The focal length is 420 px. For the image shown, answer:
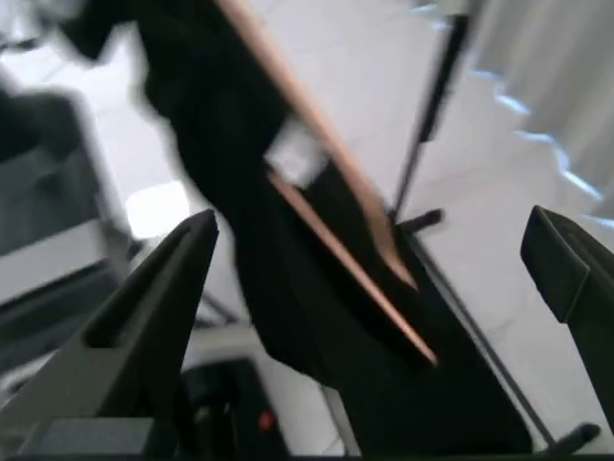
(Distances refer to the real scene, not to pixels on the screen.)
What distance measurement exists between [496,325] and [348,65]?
1.15m

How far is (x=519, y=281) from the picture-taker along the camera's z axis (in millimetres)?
1198

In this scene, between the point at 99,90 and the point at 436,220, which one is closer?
the point at 436,220

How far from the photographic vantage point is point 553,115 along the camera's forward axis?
51.39 inches

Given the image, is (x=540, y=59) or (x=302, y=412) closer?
(x=302, y=412)

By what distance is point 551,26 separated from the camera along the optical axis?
119.4 cm

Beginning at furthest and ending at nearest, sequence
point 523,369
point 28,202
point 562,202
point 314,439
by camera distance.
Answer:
point 562,202 > point 523,369 > point 314,439 > point 28,202

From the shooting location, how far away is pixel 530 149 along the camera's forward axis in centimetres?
141.1

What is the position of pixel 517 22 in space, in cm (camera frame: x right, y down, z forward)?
(70.5, -70.0, 132.0)

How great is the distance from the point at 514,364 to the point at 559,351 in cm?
13.9

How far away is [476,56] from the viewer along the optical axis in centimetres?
154.6

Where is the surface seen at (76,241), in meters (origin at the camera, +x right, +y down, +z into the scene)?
(-0.231, 0.011, 0.430)

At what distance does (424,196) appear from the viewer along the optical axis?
4.460 feet

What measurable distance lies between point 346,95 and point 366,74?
5.66 inches

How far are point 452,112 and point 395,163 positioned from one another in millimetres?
336

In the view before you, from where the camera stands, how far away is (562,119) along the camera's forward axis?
1280mm

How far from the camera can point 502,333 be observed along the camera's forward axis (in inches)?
44.37

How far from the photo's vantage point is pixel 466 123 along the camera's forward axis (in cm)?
149.7

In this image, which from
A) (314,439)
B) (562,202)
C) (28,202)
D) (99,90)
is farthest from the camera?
(99,90)

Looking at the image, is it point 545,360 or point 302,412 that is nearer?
point 302,412

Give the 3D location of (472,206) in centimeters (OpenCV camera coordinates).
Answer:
(55.0, -8.0, 133.3)

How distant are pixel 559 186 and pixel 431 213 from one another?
1.537ft

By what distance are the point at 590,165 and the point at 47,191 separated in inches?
56.12
